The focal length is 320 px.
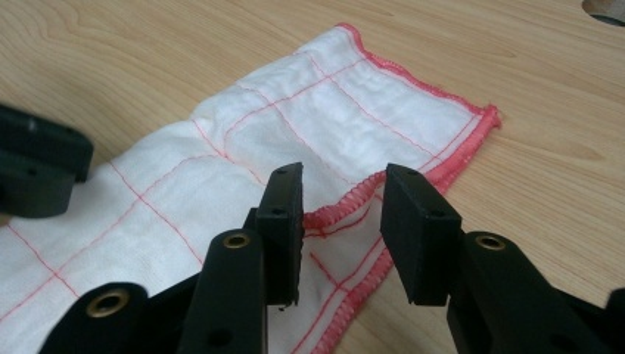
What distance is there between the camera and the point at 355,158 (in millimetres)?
177

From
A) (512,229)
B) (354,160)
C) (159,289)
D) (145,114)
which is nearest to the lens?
(159,289)

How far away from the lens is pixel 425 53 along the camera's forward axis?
23.0cm

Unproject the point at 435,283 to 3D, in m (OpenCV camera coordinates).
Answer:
(0.029, 0.025, 0.074)

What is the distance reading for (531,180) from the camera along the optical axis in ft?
0.54

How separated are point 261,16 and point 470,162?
205 mm

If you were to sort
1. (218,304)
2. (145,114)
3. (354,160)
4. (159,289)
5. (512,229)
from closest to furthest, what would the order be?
(218,304), (159,289), (512,229), (354,160), (145,114)

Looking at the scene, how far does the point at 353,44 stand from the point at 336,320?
0.589 feet

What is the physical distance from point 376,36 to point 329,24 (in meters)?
0.04

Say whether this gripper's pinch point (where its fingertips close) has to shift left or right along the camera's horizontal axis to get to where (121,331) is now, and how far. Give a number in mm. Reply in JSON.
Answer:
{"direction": "left", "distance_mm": 39}

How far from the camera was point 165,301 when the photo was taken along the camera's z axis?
0.06 m

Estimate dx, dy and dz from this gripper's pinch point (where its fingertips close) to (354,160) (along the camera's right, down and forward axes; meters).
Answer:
(0.015, -0.016, 0.064)

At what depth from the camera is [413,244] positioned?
2.98 inches

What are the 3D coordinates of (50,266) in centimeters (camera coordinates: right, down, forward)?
(-11.9, 4.1, 14.5)

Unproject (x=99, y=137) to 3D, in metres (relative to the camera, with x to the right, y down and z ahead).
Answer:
(-0.131, -0.024, 0.197)

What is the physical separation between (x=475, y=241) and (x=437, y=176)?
0.342ft

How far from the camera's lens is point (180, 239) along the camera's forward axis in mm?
145

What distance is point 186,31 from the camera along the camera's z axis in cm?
26.2

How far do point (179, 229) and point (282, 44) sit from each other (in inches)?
6.38

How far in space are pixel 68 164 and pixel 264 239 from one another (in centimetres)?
11.3

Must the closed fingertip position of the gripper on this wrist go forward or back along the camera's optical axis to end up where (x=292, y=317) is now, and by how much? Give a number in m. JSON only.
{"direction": "forward", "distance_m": 0.019}

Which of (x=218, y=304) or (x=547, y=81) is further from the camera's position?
(x=547, y=81)

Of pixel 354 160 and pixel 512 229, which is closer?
pixel 512 229

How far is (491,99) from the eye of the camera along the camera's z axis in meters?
0.20

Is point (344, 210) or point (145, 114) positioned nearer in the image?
point (344, 210)

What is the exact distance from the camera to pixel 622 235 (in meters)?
0.14

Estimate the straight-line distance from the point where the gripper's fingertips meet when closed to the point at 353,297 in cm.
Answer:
5.1
